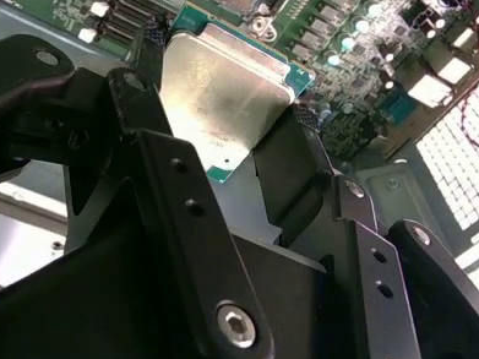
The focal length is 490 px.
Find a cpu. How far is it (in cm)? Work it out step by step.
Pixel: (224, 86)
Edges: (166, 45), (267, 132)
Size in pixels = sqrt((267 - 166)^2 + (132 - 45)^2) = 133 px
Real size: about 4.1 cm
Depth = focal length * real size / size in pixels = 490 * 4.1 / 133 = 15.1 cm
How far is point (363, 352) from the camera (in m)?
0.07
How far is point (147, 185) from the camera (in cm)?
8.1
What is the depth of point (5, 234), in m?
0.41
